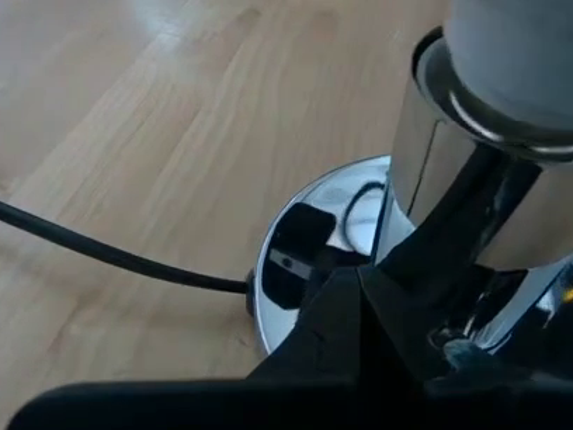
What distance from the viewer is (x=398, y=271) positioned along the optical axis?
94 mm

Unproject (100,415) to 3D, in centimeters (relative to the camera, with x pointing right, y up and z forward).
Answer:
(-1.5, -1.6, 3.7)

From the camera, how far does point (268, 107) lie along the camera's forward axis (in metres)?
0.190

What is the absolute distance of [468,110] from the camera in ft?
0.235

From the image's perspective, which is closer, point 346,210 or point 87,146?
point 346,210

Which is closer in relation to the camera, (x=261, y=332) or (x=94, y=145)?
(x=261, y=332)

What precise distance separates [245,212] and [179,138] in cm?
4.6

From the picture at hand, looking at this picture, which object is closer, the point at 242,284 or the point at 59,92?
the point at 242,284

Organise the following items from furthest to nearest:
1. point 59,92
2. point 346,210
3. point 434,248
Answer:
1. point 59,92
2. point 346,210
3. point 434,248

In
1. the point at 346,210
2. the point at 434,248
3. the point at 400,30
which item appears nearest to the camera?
the point at 434,248

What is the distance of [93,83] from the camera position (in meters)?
0.200

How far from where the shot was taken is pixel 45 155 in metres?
0.171

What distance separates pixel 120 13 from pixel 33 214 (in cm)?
13.6

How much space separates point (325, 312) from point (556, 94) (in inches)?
1.95

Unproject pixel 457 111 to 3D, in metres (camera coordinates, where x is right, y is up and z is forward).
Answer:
(0.028, 0.017, 0.074)

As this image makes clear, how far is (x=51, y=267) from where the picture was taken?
0.140 metres

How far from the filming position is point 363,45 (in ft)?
0.729

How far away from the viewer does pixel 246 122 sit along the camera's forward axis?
18.4cm

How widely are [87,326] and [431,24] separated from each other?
21.8cm

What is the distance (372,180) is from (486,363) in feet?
0.303

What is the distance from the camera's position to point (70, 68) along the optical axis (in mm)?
207

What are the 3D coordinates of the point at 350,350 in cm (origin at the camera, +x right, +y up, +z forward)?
(0.9, -2.0, 6.7)

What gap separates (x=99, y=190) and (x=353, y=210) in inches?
3.45
